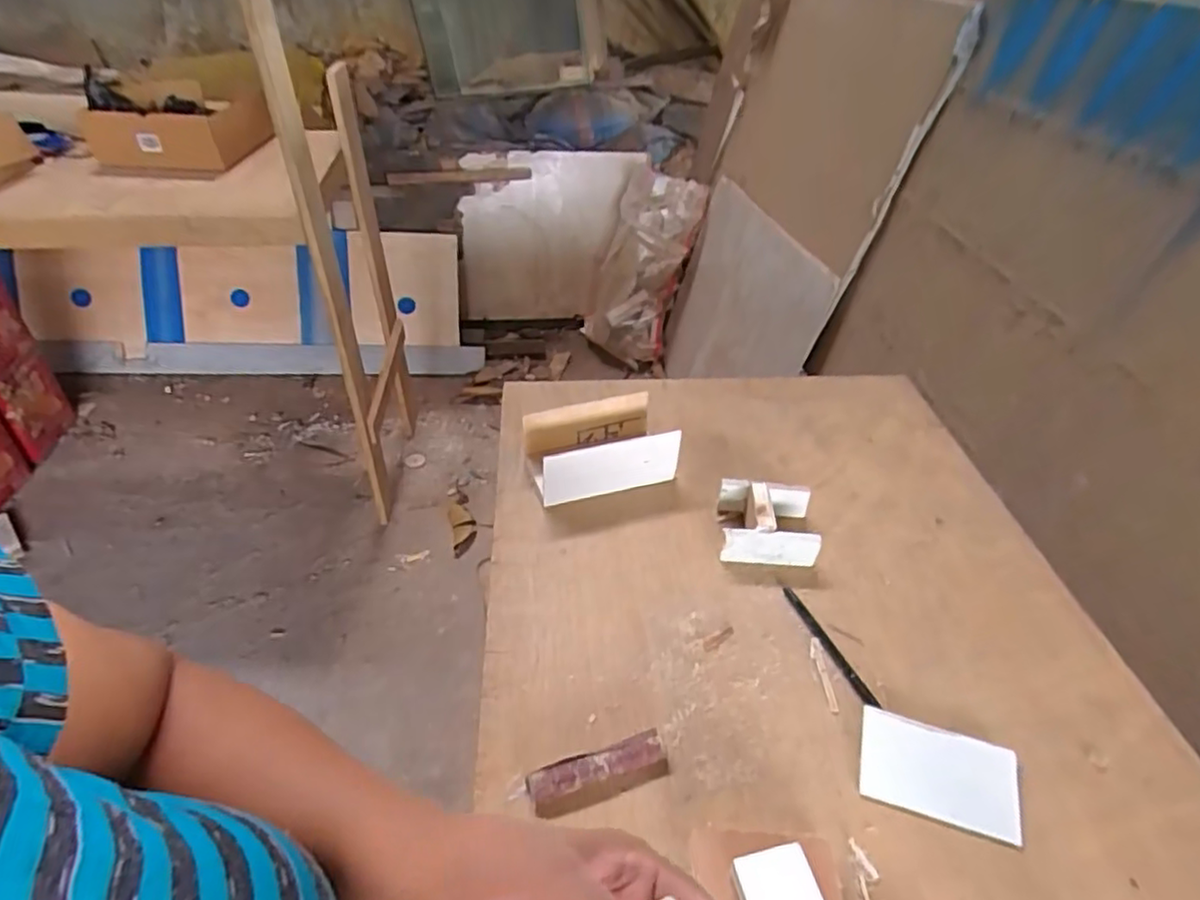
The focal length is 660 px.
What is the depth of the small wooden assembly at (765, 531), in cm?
62.4
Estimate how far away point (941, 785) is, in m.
0.47
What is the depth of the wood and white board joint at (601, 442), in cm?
69.4
